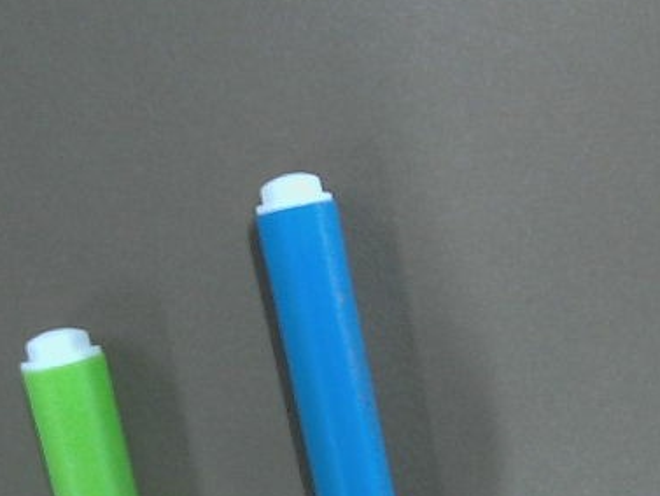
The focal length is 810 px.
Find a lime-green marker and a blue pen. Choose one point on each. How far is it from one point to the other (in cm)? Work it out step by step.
Lime-green marker: pixel (67, 375), depth ≈ 15.3 cm
Blue pen: pixel (300, 223), depth ≈ 15.4 cm
Offset in the image plane ≈ 5.3 cm
Depth offset = 15.4 − 15.3 = 0.1 cm
Total distance = √(offset in the image plane² + depth offset²) = √(5.3² + 0.1²) = 5.3 cm
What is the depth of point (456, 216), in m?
0.169
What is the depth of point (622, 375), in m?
0.174
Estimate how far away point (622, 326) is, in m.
0.173
